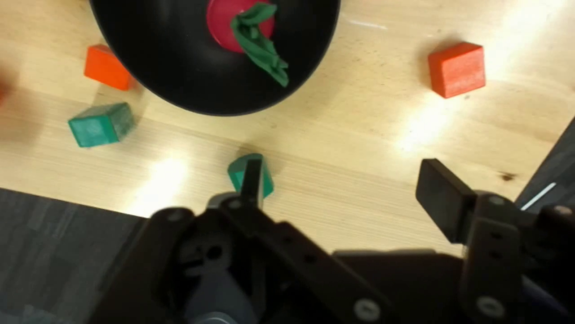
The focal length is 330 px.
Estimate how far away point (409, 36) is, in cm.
30.0
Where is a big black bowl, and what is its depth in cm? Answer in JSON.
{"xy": [206, 78], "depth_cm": 29.1}
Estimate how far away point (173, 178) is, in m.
0.36
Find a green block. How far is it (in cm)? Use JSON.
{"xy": [100, 126], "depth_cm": 29.0}
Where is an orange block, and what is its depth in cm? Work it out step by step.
Position in the image: (456, 63)
Opposite edges: (451, 47), (465, 92)
Span in the image = sqrt((465 - 451)**2 + (92 - 47)**2) = 47 px
True span ~ 4.2 cm
Depth = focal length * true span / span in the image = 330 * 4.2 / 47 = 29.5 cm
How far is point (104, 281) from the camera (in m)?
1.57
